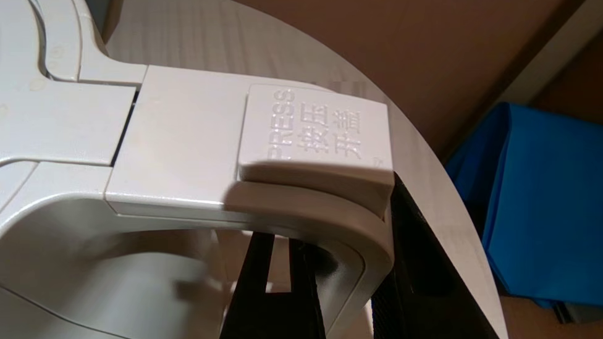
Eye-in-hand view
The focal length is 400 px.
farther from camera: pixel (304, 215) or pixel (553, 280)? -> pixel (553, 280)
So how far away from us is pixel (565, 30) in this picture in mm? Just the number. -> 455
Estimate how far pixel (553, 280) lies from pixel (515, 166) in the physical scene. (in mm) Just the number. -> 153
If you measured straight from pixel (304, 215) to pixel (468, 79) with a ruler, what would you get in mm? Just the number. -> 519
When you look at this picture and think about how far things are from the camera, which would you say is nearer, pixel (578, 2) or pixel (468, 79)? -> pixel (578, 2)
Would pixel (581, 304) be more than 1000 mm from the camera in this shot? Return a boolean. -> False
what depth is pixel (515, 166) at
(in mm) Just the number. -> 469
